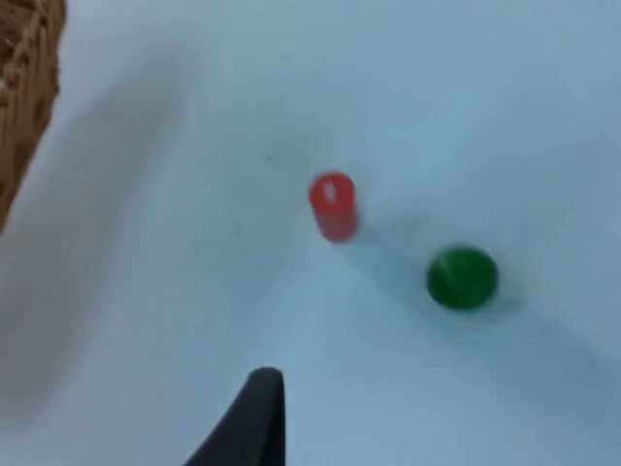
Q1. Depth to pixel <205, 170>, please.
Options: 12.5 inches | 17.7 inches
A1. 17.7 inches

Q2. Estimate depth: pixel <533, 402>.
Options: 8.9 inches | 14.6 inches | 5.4 inches
A2. 14.6 inches

Q3. I'd like the distance from the camera to pixel <323, 151>.
Options: 8.5 inches | 2.0 inches | 4.1 inches | 17.4 inches
A3. 17.4 inches

